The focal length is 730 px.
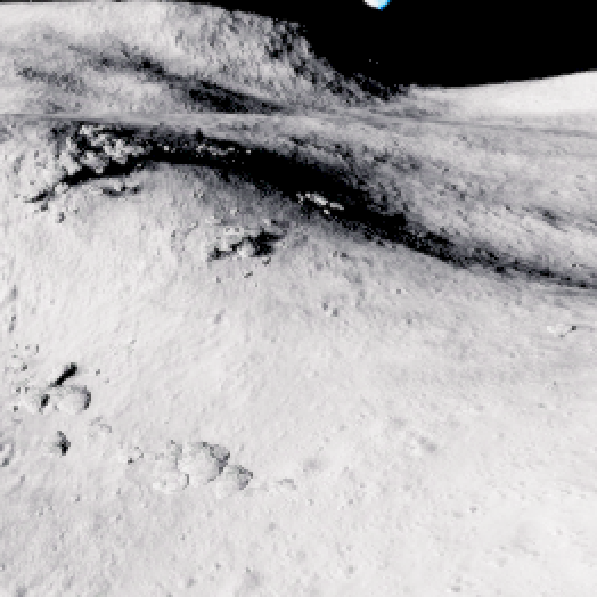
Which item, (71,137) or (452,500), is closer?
(452,500)

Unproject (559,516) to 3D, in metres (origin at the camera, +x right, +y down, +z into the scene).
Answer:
(5.97, 5.15, 17.86)

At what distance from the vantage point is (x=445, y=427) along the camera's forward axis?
24453 millimetres

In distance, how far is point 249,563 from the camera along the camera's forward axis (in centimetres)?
2035

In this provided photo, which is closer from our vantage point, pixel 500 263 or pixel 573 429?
pixel 573 429

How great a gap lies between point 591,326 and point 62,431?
21.8 m

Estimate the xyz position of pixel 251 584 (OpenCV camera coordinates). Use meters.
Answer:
(-1.34, 7.82, 19.45)

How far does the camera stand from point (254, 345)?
33837mm

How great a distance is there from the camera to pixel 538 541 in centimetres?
1717

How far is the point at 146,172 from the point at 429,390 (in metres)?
28.6

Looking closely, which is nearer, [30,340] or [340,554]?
[340,554]

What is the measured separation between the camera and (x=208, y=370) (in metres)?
32.5

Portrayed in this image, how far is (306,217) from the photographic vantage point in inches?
1888

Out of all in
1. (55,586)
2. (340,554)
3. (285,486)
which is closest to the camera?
(340,554)

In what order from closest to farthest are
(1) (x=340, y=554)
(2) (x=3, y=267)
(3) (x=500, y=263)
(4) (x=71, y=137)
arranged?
1. (1) (x=340, y=554)
2. (2) (x=3, y=267)
3. (3) (x=500, y=263)
4. (4) (x=71, y=137)

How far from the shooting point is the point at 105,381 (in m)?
32.9

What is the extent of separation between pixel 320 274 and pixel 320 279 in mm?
700

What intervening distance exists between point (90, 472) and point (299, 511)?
953 cm

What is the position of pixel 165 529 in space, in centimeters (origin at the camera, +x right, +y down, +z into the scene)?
(-438, 754, 2290)

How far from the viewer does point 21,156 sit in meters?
47.7

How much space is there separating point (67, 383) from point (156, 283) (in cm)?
840

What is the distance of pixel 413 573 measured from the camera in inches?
699

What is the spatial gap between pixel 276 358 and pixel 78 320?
1184 centimetres
